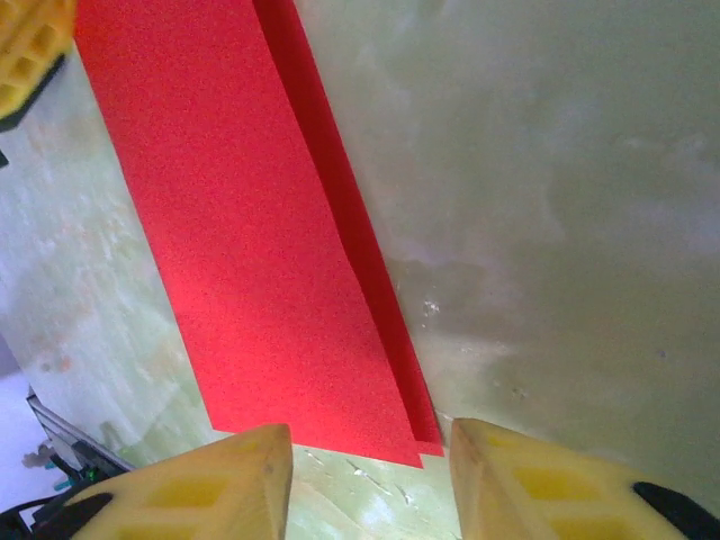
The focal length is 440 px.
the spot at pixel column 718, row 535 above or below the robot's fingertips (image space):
below
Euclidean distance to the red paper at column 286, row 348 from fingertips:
2 inches
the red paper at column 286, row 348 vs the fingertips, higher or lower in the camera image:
higher
